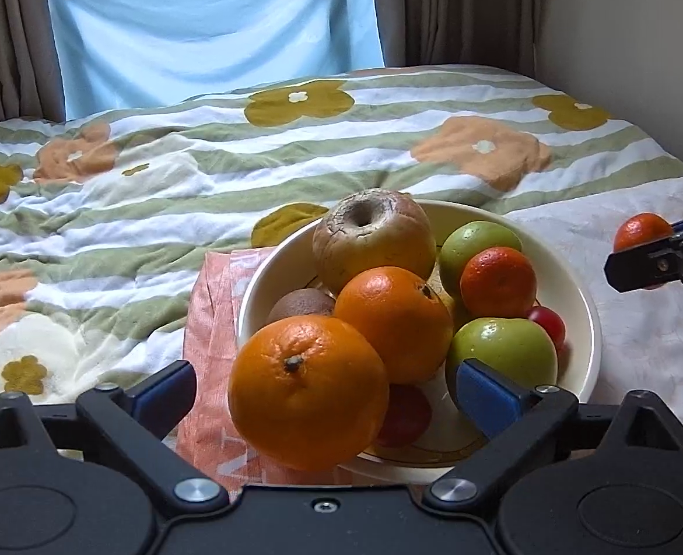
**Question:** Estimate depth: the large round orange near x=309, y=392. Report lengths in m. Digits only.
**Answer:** 0.139

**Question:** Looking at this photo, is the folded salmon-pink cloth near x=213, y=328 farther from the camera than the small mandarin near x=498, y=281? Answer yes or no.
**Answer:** yes

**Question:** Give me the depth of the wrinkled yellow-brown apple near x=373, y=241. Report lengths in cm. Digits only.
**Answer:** 22.5

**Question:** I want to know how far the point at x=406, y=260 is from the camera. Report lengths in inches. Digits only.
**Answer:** 8.9

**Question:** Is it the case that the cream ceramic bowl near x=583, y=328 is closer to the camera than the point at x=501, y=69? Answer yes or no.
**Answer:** yes

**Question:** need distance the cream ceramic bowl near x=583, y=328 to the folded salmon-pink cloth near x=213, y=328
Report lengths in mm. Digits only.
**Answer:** 215

